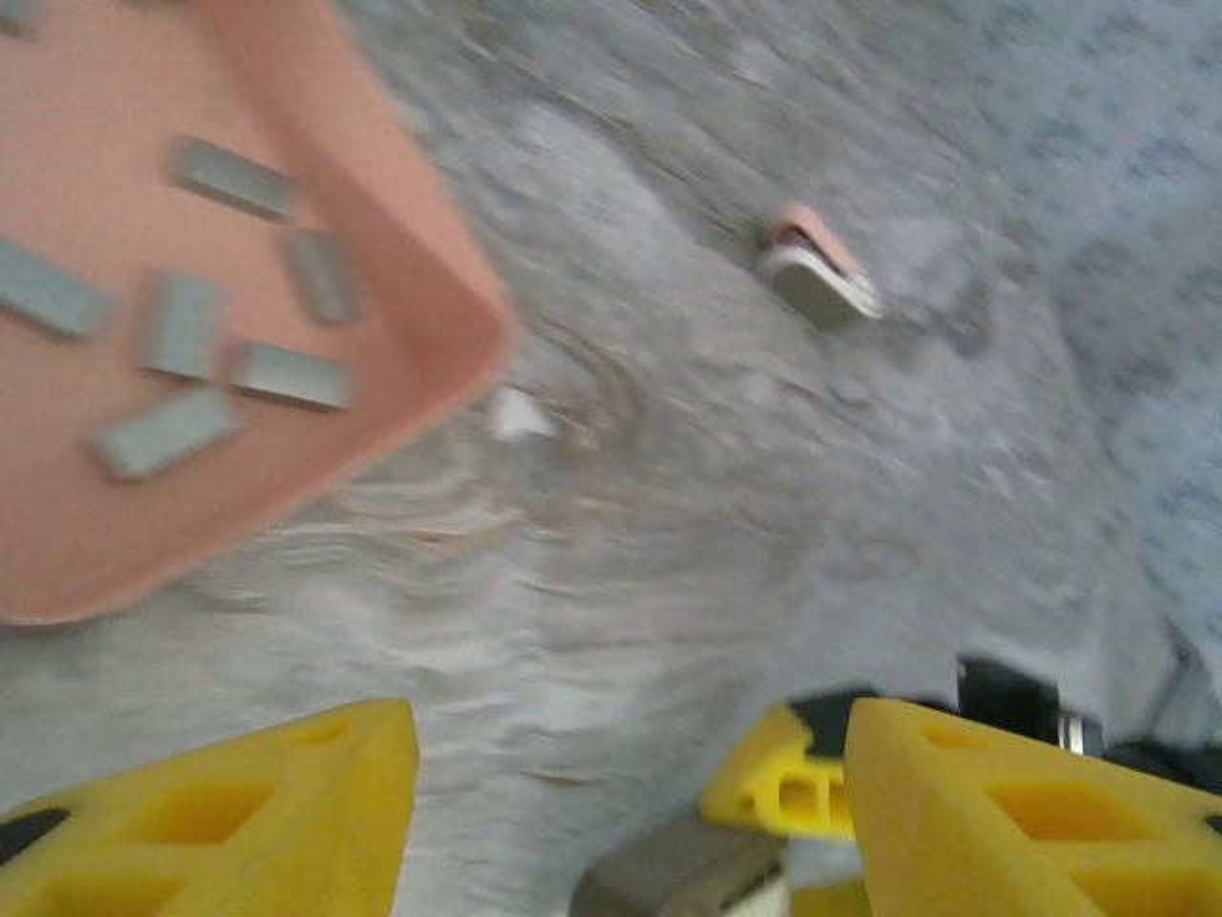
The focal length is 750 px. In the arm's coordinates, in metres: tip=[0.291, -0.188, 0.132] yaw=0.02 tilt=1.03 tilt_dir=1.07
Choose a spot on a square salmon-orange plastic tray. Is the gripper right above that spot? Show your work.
Square salmon-orange plastic tray: at (436, 258)
Spot straight below the gripper: (317, 751)
Offset right in the picture ≈ 0.000 m
Offset up in the picture ≈ 0.122 m
Picture right, in the arm's axes = (cos(yaw), sin(yaw)) = (cos(0.02), sin(0.02)) = (1.000, 0.020)
Picture up, in the arm's axes = (-sin(yaw), cos(yaw)) = (-0.020, 1.000)
Move = offset right * picture right + offset up * picture up = 0.000 * (1.000, 0.020) + 0.122 * (-0.020, 1.000) = (-0.002, 0.122) m
Target = tip + move = (0.291, -0.188) + (-0.002, 0.122) = (0.289, -0.066) m
Length of the move = sqrt((-0.002)^2 + 0.122^2) = 0.122 m
Lined up (within 0.02 m)? 0.122 >= 0.02, so no
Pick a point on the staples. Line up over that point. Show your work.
Staples: at (182, 321)
Spot straight below the gripper: (317, 751)
Offset right in the picture ≈ -0.050 m
Offset up in the picture ≈ 0.094 m
Picture right, in the arm's axes = (cos(yaw), sin(yaw)) = (cos(0.02), sin(0.02)) = (1.000, 0.020)
Picture up, in the arm's axes = (-sin(yaw), cos(yaw)) = (-0.020, 1.000)
Move = offset right * picture right + offset up * picture up = -0.050 * (1.000, 0.020) + 0.094 * (-0.020, 1.000) = (-0.052, 0.093) m
Target = tip + move = (0.291, -0.188) + (-0.052, 0.093) = (0.239, -0.095) m
Length of the move = sqrt((-0.052)^2 + 0.093^2) = 0.107 m
Lined up to begin with (within 0.02 m)? 0.107 >= 0.02, so no
